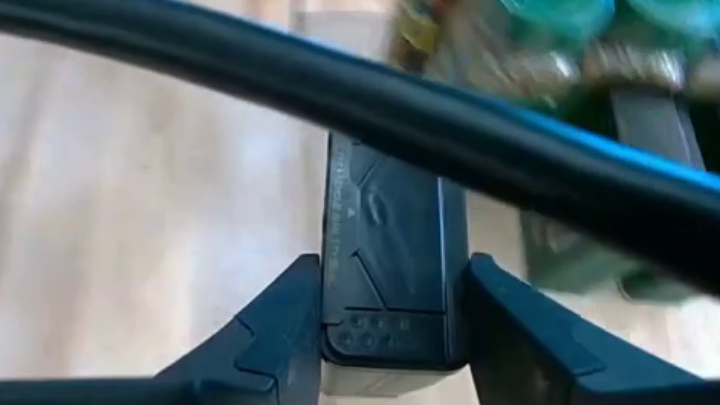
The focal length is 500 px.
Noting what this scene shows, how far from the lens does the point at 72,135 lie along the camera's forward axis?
0.28 metres

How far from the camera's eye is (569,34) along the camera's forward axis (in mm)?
160

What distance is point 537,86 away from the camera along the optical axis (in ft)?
0.59

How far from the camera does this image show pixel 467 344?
3.76 inches

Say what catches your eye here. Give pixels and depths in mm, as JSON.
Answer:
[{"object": "small black container", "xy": [382, 274], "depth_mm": 98}]

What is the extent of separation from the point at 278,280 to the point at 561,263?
0.506 ft

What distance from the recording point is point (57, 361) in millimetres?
227

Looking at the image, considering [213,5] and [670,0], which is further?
[213,5]

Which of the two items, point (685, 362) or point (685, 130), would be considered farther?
point (685, 362)

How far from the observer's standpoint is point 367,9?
14.52 inches

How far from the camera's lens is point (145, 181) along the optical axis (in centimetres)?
27.8

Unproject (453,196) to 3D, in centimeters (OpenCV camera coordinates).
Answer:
(2.0, -0.1, 10.7)

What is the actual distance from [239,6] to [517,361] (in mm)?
342

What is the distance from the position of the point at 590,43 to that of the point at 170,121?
0.23 meters

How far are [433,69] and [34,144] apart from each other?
0.23 m

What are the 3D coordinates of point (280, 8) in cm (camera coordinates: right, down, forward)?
(-5.8, -14.2, 35.8)

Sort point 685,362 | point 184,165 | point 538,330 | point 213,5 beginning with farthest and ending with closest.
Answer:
1. point 213,5
2. point 184,165
3. point 685,362
4. point 538,330

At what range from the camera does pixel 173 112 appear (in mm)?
302
